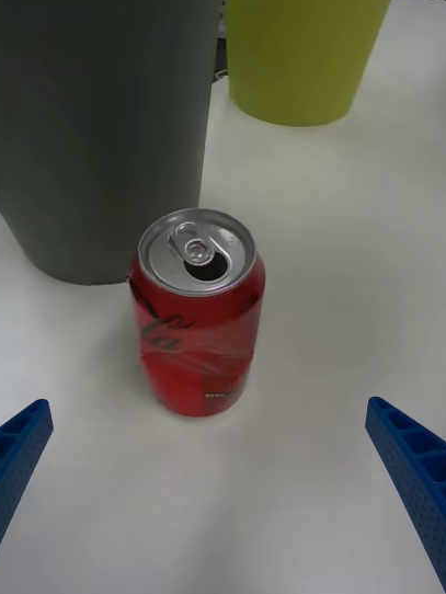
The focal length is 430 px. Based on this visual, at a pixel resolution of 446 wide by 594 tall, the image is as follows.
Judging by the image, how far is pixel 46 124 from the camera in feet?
0.725

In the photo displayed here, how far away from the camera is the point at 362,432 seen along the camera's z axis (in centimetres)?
27.5

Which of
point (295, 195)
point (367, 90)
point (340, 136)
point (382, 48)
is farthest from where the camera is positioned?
point (382, 48)

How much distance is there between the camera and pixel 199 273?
0.191 metres

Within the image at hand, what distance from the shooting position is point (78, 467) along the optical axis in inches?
10.00

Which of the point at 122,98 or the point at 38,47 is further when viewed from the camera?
the point at 122,98

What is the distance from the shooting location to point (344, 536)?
0.238 meters

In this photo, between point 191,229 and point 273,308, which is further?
point 273,308

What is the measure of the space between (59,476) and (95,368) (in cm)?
7.2

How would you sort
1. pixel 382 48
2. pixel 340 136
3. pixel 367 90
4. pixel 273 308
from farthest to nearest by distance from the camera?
pixel 382 48
pixel 367 90
pixel 340 136
pixel 273 308

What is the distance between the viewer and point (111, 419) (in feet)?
0.896

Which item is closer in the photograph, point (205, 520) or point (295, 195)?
point (205, 520)

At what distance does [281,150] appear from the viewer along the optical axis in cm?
47.2

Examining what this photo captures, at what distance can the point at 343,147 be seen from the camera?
1.579ft

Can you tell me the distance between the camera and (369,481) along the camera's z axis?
0.256 metres

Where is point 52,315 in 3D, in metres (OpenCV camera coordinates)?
(-0.129, 0.014, 0.322)

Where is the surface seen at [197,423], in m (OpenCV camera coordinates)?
(-0.016, 0.080, 0.274)

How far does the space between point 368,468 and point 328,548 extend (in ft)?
0.172

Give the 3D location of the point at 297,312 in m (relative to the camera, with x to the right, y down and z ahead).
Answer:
(0.057, 0.012, 0.332)

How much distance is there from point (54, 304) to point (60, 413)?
0.300 ft

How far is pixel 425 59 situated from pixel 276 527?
2.253ft

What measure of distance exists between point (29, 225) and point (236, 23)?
1.033ft

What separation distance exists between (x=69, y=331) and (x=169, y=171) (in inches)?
5.39
